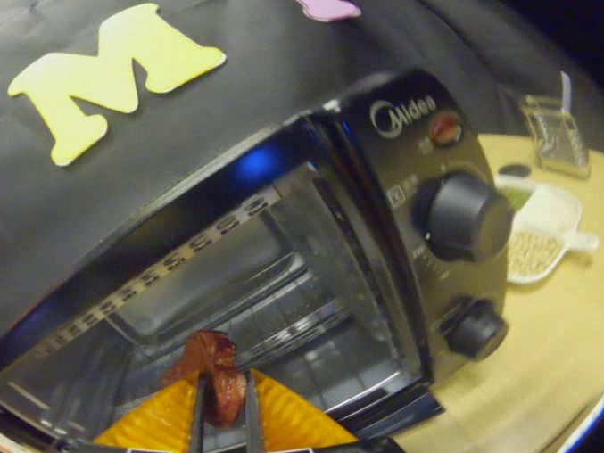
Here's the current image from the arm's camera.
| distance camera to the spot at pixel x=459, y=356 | 128 millimetres |
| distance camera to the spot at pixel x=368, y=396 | 139 millimetres |
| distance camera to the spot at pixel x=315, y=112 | 86 millimetres |
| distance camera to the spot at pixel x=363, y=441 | 63 millimetres |
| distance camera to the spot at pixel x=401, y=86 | 86 millimetres |
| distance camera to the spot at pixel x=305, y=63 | 456 millimetres |
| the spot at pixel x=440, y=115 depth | 93 millimetres |
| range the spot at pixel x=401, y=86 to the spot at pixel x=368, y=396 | 177 millimetres |
